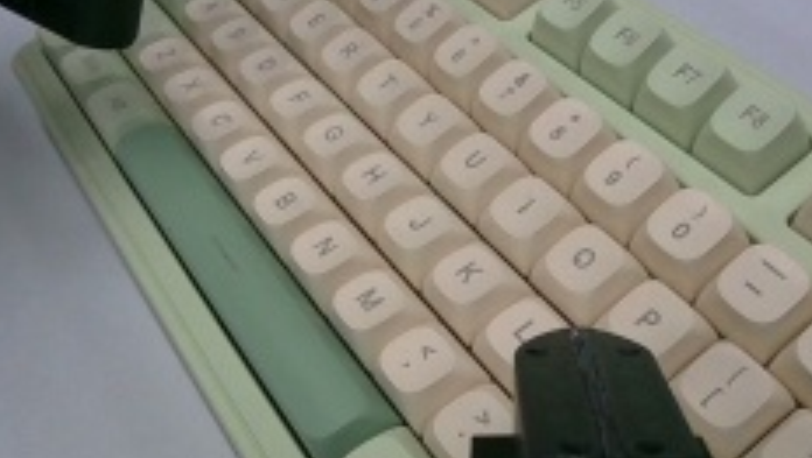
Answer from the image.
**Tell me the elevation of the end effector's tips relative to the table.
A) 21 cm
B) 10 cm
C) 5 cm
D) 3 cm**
C

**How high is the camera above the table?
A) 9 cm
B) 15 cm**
B

